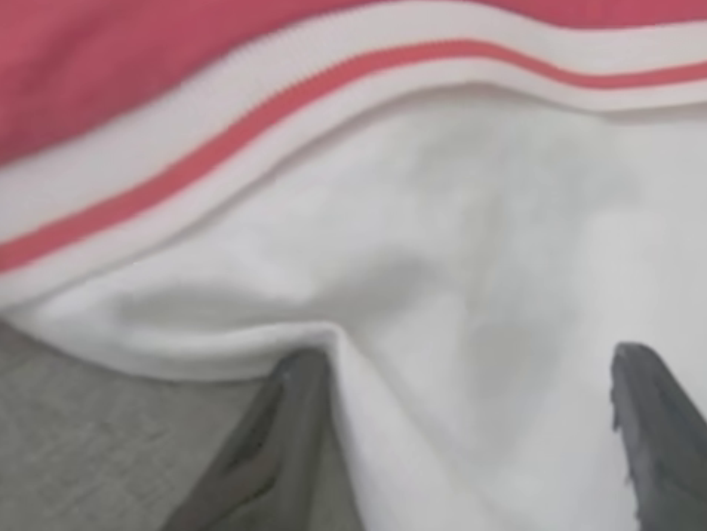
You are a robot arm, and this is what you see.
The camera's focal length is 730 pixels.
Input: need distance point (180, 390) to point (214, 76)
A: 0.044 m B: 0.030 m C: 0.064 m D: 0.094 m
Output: A
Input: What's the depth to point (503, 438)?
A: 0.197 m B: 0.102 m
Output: B
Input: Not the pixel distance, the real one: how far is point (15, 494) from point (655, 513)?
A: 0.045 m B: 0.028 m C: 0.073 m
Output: C
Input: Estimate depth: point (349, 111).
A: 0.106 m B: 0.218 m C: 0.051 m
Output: A
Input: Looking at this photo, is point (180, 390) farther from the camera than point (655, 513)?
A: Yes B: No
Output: A
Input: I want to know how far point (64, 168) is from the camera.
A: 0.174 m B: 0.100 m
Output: B
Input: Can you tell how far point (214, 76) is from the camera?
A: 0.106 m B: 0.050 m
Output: A
